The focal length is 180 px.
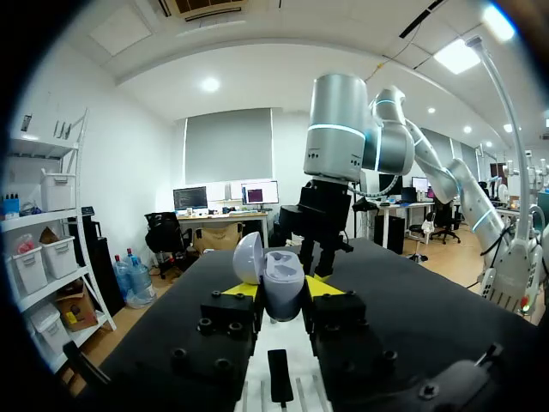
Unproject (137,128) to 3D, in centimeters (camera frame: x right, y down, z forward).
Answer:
(-205.4, -114.9, 174.3)

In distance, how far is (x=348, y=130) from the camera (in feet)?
0.760

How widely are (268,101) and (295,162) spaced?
1129 mm

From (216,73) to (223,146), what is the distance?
4.287ft

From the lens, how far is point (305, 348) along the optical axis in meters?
0.190

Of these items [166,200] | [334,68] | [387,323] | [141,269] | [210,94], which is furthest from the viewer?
[166,200]

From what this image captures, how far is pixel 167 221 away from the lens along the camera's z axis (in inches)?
69.31

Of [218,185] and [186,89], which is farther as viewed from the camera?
[218,185]

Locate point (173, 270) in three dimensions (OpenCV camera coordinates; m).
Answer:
(-1.522, 0.856, 2.087)

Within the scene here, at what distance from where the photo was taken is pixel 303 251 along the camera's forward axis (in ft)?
1.172

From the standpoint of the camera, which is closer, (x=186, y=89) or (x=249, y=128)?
(x=186, y=89)

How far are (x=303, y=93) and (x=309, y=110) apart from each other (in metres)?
0.541

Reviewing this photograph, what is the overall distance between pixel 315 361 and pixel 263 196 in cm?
258.1

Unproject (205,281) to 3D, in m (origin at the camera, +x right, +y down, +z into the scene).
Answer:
(-0.206, 0.191, 0.425)

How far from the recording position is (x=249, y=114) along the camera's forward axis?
2782mm

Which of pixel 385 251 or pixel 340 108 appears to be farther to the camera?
pixel 385 251

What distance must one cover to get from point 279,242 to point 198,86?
2524 millimetres

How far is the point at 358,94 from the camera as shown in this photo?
0.224m

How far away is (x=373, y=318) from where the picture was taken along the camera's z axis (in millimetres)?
236

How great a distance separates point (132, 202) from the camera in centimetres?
177.7

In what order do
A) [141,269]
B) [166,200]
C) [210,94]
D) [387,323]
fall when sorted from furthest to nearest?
1. [166,200]
2. [210,94]
3. [141,269]
4. [387,323]

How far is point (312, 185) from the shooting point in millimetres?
286

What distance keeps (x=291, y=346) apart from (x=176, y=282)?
14.32 inches
